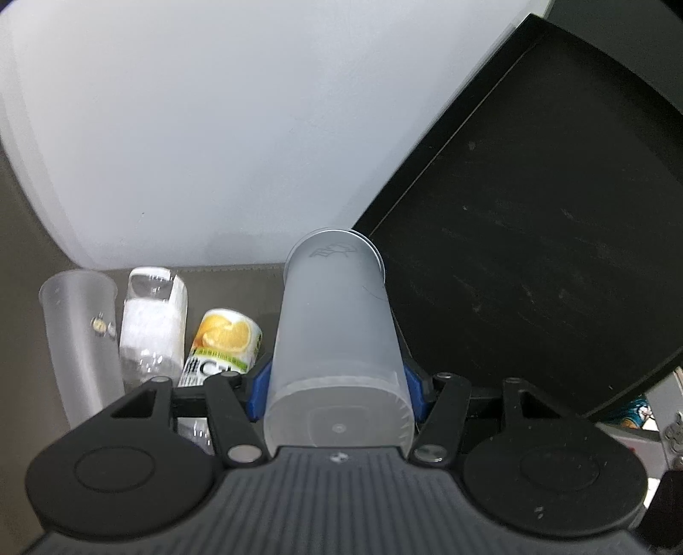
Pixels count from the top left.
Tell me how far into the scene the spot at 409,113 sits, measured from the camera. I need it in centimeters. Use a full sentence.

The spot at 409,113 appears at a camera distance of 31.1 centimeters.

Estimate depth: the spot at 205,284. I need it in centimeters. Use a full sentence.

Seen from the camera, the spot at 205,284 lies at a depth of 33.7 centimeters.

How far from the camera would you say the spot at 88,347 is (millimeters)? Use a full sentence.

The spot at 88,347 appears at a camera distance of 197 millimeters.

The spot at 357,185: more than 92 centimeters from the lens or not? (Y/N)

N

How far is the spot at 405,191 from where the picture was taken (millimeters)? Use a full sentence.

The spot at 405,191 has a depth from the camera of 397 millimeters.

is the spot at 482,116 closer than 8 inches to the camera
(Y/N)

N

